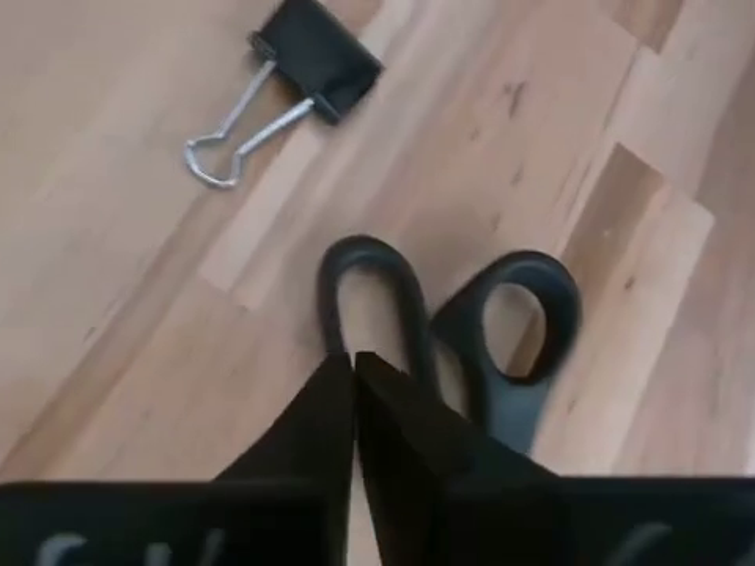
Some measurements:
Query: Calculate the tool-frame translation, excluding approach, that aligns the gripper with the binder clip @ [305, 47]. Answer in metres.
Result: left 0.012 meters, up 0.067 meters
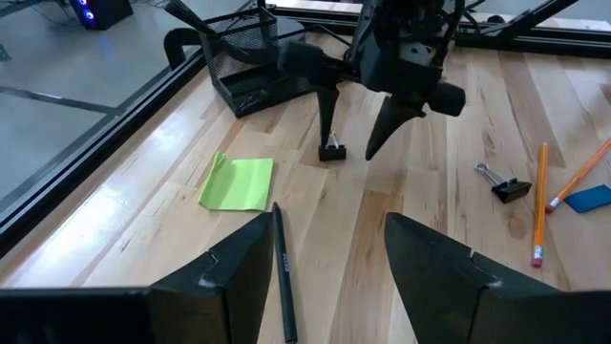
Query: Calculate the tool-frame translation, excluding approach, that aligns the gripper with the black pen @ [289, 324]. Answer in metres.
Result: left 0.025 meters, down 0.140 meters
